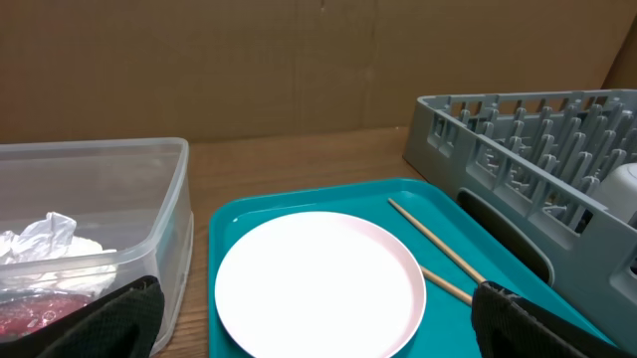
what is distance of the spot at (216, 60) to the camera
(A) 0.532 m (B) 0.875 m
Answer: A
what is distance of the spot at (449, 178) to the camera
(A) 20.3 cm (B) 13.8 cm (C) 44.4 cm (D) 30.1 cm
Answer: C
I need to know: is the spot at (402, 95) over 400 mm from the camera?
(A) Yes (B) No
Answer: A
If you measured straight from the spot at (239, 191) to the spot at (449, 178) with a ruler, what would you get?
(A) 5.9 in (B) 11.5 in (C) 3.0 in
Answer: B
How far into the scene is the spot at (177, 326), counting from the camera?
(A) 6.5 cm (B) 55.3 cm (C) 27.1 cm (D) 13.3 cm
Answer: C
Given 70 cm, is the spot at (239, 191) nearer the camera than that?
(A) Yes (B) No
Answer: A
